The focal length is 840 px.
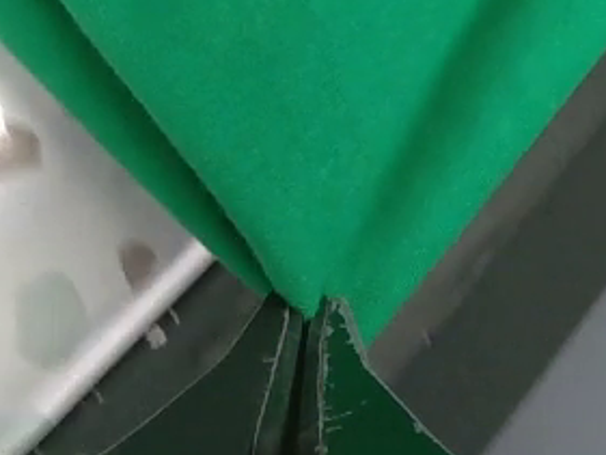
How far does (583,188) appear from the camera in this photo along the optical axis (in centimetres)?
26.6

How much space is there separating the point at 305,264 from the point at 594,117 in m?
0.15

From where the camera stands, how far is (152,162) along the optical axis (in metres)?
0.16

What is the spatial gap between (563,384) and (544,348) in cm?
1.9

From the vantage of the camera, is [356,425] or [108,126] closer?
[356,425]

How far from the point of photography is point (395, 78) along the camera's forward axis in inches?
6.81

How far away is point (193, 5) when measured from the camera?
161 millimetres

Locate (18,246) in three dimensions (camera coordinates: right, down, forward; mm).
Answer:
(-59, 4, 178)

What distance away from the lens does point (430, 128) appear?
0.17 metres

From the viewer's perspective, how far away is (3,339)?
0.592ft

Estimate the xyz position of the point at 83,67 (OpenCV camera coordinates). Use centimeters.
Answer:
(-4.1, -3.0, 15.8)

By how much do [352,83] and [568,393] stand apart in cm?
16.1

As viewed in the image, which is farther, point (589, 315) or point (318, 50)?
point (589, 315)

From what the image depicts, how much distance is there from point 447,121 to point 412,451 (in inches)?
4.01

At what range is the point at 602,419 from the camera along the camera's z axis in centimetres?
29.4

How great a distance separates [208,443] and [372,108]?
0.323 feet

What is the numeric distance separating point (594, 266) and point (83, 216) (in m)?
0.17

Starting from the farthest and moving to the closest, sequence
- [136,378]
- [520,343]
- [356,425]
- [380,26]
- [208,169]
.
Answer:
[520,343] → [136,378] → [380,26] → [208,169] → [356,425]

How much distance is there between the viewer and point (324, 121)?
0.538 feet

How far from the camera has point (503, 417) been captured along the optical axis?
264 mm

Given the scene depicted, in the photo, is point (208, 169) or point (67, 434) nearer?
point (208, 169)

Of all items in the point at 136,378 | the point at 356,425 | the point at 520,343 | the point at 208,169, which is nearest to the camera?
the point at 356,425

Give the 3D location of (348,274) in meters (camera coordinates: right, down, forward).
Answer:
(0.008, 0.008, 0.154)
